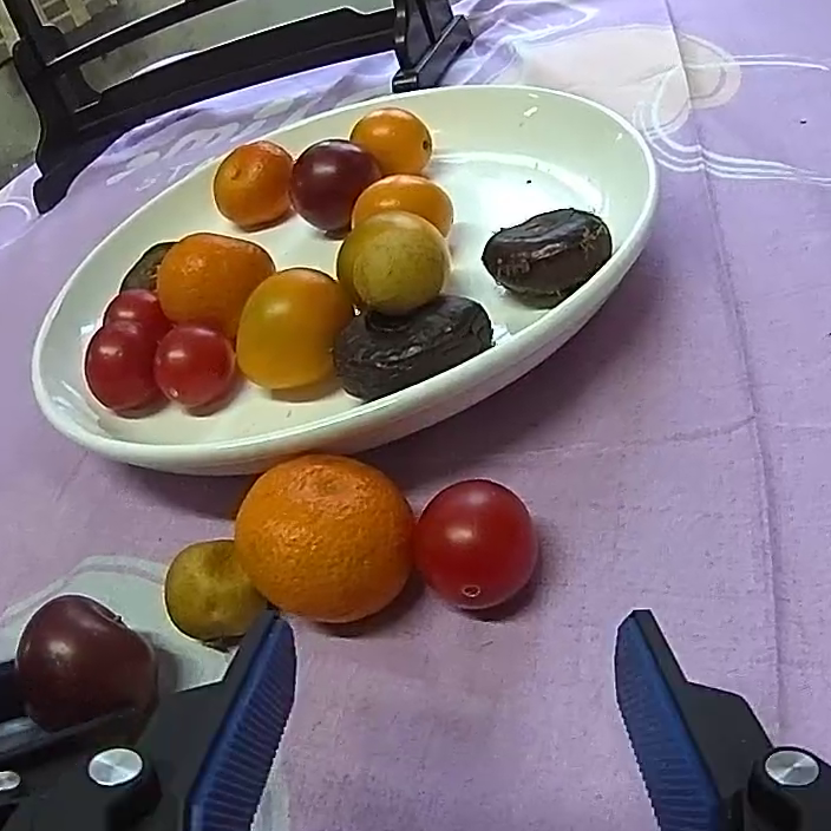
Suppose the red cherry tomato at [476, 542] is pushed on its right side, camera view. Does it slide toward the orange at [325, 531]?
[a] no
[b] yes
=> b
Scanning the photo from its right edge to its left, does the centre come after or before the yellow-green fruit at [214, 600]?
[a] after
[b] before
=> b
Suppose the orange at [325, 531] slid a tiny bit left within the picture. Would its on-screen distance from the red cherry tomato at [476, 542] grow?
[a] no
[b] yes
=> b
